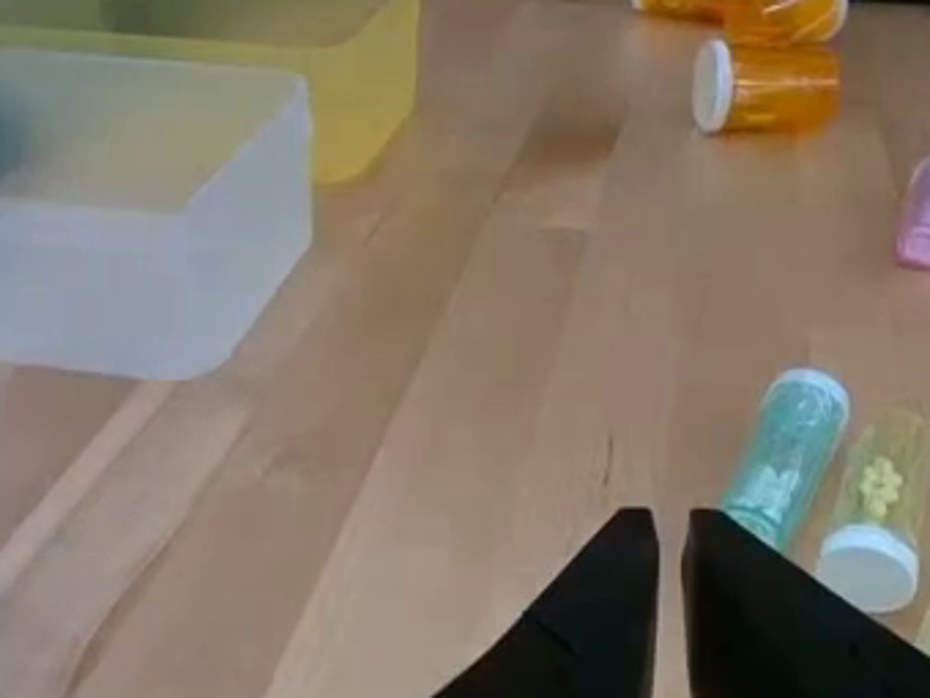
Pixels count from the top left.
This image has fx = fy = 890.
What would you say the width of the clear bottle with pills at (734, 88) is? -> 1.6 in.
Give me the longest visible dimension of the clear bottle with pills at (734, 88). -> 3.1 in.
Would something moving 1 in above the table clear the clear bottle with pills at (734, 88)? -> No.
